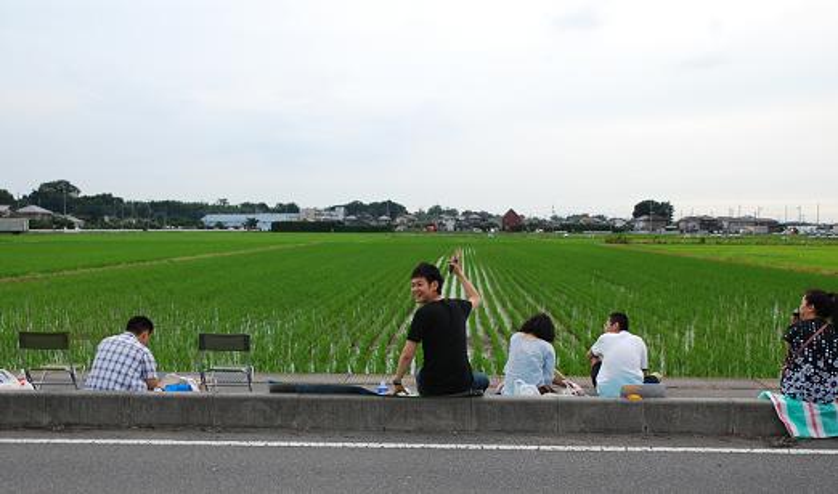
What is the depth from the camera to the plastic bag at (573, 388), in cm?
734.2
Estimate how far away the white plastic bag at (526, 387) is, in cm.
674.6
